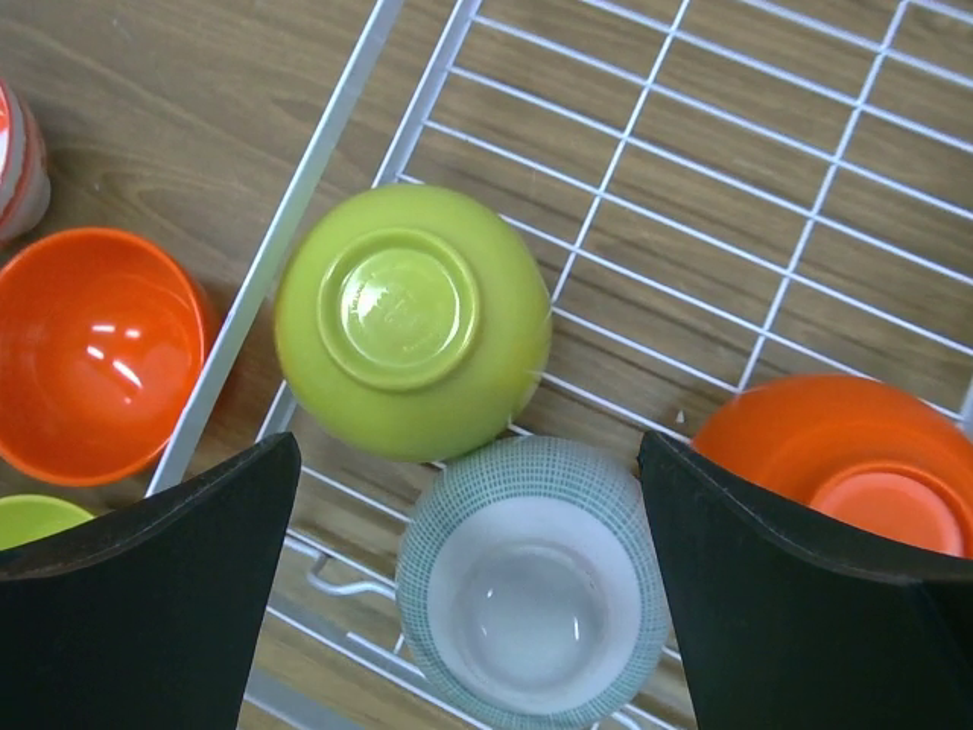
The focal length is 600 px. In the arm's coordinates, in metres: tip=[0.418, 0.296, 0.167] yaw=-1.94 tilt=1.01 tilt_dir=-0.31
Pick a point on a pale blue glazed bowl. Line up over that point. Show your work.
Pale blue glazed bowl: at (532, 599)
Spot straight below the gripper: (492, 448)
Gap right in the picture ≈ 0.015 m
Gap up in the picture ≈ -0.048 m
Picture right, in the arm's axes = (cos(yaw), sin(yaw)) = (cos(-1.94), sin(-1.94)) = (-0.361, -0.933)
Picture up, in the arm's axes = (-sin(yaw), cos(yaw)) = (0.933, -0.361)
Move = gap right × picture right + gap up × picture up = 0.015 × (-0.361, -0.933) + (-0.048) × (0.933, -0.361) = (-0.050, 0.003) m
Goal = tip + move = (0.418, 0.296) + (-0.050, 0.003) = (0.368, 0.299) m
Length of the move = √((-0.050)² + 0.003²) = 0.050 m
Lined up before moving (within 0.02 m)? 0.050 ≥ 0.02, so no
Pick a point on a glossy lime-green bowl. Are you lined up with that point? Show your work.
Glossy lime-green bowl: at (414, 311)
Spot straight below the gripper: (492, 448)
Gap right in the picture ≈ -0.021 m
Gap up in the picture ≈ 0.043 m
Picture right, in the arm's axes = (cos(yaw), sin(yaw)) = (cos(-1.94), sin(-1.94)) = (-0.361, -0.933)
Picture up, in the arm's axes = (-sin(yaw), cos(yaw)) = (0.933, -0.361)
Move = gap right × picture right + gap up × picture up = -0.021 × (-0.361, -0.933) + 0.043 × (0.933, -0.361) = (0.048, 0.004) m
Goal = tip + move = (0.418, 0.296) + (0.048, 0.004) = (0.466, 0.300) m
Length of the move = √(0.048² + 0.004²) = 0.048 m
Lined up (within 0.02 m)? 0.048 ≥ 0.02, so no
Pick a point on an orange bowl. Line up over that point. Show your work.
Orange bowl: at (107, 326)
Spot straight below the gripper: (492, 448)
Gap right in the picture ≈ -0.188 m
Gap up in the picture ≈ 0.059 m
Picture right, in the arm's axes = (cos(yaw), sin(yaw)) = (cos(-1.94), sin(-1.94)) = (-0.361, -0.933)
Picture up, in the arm's axes = (-sin(yaw), cos(yaw)) = (0.933, -0.361)
Move = gap right × picture right + gap up × picture up = -0.188 × (-0.361, -0.933) + 0.059 × (0.933, -0.361) = (0.123, 0.154) m
Goal = tip + move = (0.418, 0.296) + (0.123, 0.154) = (0.541, 0.450) m
Length of the move = √(0.123² + 0.154²) = 0.197 m
Lined up before moving (within 0.02 m)? 0.197 ≥ 0.02, so no
